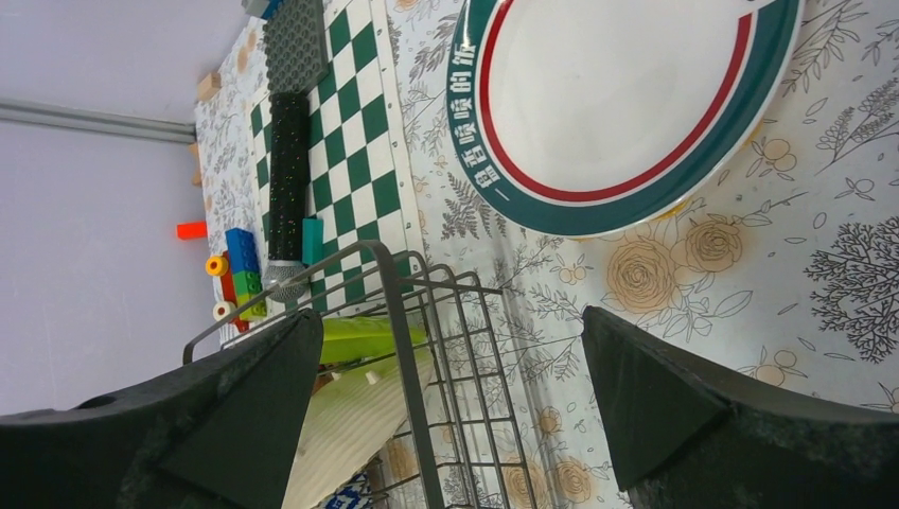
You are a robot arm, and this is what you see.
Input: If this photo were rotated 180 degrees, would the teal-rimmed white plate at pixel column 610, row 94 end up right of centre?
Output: No
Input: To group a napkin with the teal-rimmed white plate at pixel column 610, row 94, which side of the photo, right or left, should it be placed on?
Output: Right
